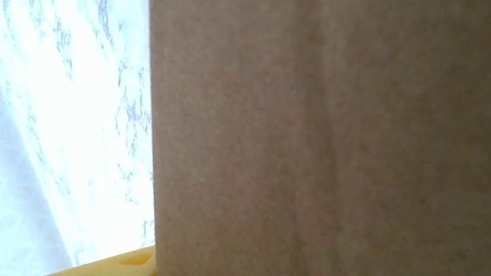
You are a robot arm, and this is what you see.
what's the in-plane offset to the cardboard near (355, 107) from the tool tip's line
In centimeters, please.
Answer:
1.2 cm right and 5.1 cm up.
